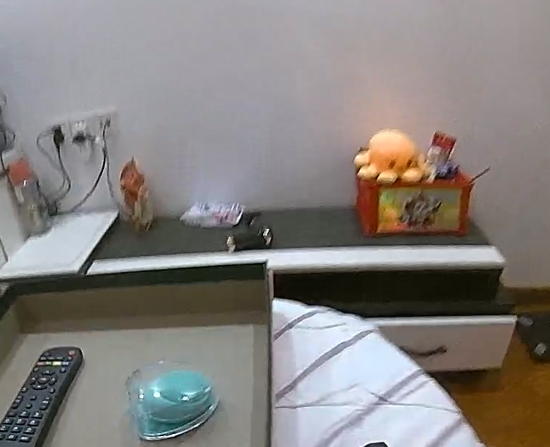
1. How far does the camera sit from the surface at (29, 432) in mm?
around 282 mm
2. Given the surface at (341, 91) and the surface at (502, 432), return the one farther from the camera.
the surface at (341, 91)
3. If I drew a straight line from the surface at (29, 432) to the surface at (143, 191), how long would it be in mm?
around 1165 mm
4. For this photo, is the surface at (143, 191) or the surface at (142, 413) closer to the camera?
the surface at (142, 413)
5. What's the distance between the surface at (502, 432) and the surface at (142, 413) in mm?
around 1172 mm
